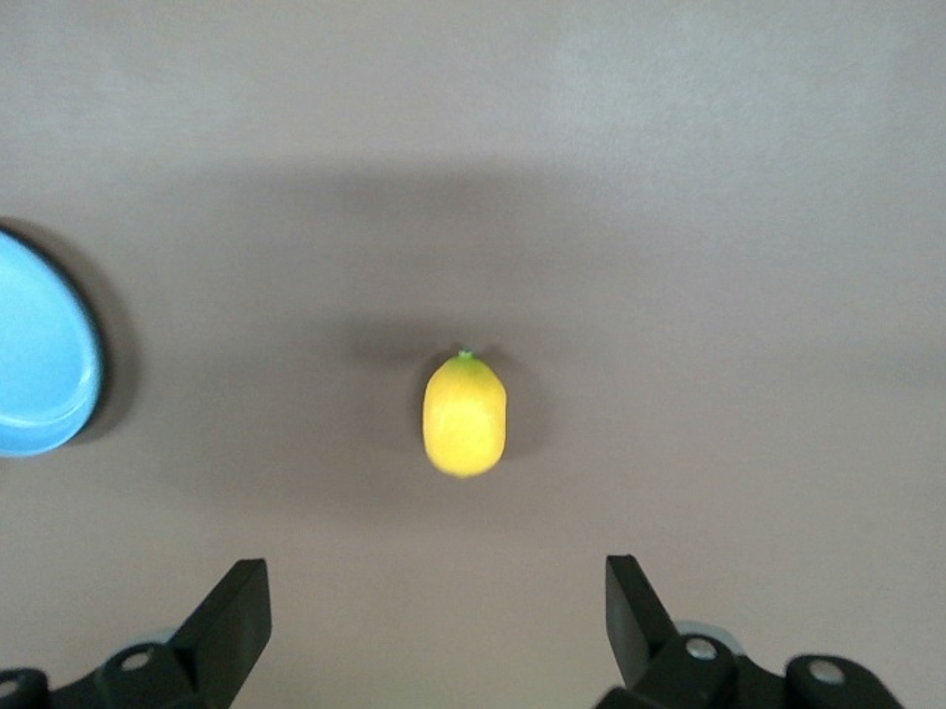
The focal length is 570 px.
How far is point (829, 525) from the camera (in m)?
0.444
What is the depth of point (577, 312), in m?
0.412
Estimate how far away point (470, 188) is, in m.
0.392
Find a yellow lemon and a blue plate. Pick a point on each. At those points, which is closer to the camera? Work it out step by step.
Yellow lemon: pixel (464, 415), depth ≈ 38.6 cm
Blue plate: pixel (39, 356), depth ≈ 47.1 cm
Compare the depths: 38.6 < 47.1
Closer: yellow lemon
